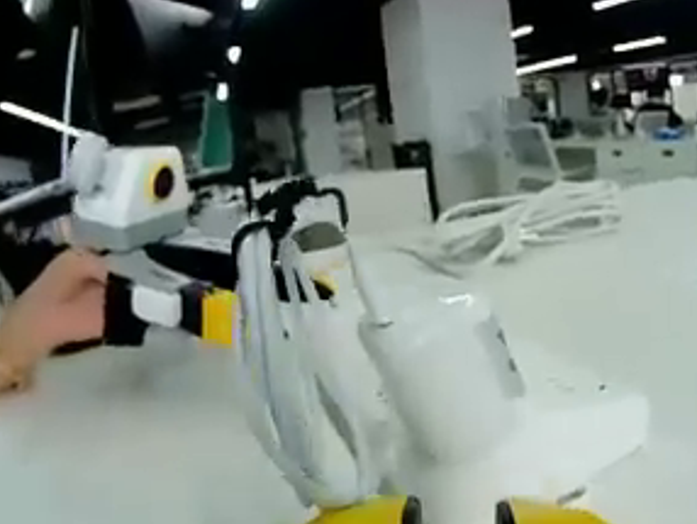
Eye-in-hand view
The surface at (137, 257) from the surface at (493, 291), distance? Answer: 26.8 centimeters
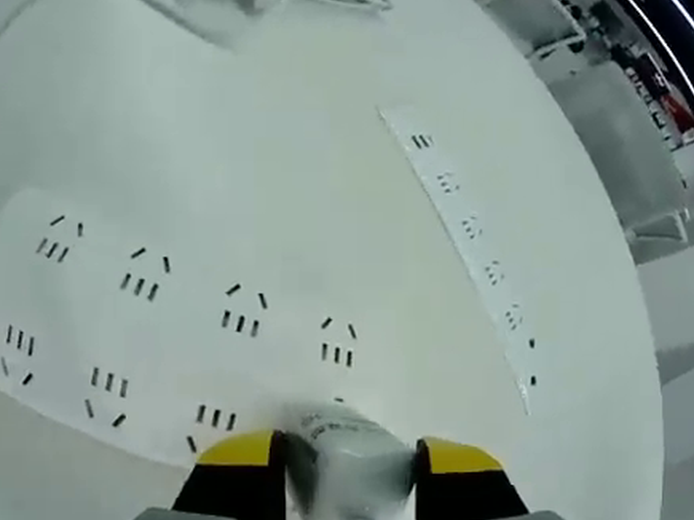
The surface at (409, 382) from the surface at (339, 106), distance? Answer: 20.8 centimeters
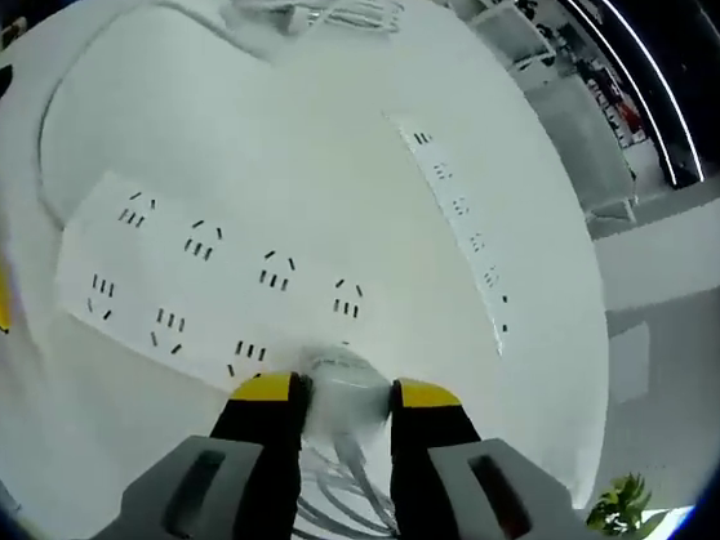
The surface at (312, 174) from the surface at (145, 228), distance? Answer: 12.8 centimeters
